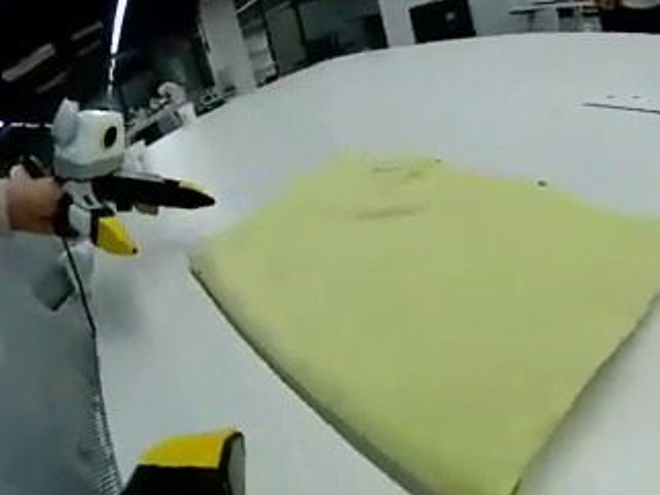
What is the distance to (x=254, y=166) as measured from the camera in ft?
2.041

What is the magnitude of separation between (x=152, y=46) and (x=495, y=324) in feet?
19.304

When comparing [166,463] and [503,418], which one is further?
[503,418]

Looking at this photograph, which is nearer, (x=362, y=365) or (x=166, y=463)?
(x=166, y=463)

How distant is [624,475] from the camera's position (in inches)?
4.34

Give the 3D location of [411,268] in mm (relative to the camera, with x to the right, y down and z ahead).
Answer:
(51, 13, 263)

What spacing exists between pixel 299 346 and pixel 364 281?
0.060 metres

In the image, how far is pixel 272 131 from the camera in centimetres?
80.4

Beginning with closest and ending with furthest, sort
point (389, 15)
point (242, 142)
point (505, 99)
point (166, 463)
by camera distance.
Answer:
point (166, 463) → point (505, 99) → point (242, 142) → point (389, 15)

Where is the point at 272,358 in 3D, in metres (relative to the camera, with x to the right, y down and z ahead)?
(-0.036, 0.063, 0.244)

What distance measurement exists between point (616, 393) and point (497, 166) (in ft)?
0.829

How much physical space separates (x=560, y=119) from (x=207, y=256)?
0.392 m

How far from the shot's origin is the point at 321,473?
0.170 metres

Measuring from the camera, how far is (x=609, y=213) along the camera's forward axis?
0.229 metres

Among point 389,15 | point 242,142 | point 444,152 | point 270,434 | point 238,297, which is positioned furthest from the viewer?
point 389,15

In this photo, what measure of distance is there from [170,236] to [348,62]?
4.050ft

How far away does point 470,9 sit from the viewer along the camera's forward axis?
2.336 m

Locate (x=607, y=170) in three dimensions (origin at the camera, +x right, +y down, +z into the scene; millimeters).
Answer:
(214, -62, 282)

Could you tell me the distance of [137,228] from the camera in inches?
24.00

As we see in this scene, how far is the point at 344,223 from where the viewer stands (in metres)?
0.351

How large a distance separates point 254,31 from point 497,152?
228.67 inches

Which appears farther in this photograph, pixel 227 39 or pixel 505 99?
pixel 227 39

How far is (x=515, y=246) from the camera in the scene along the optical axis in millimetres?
237
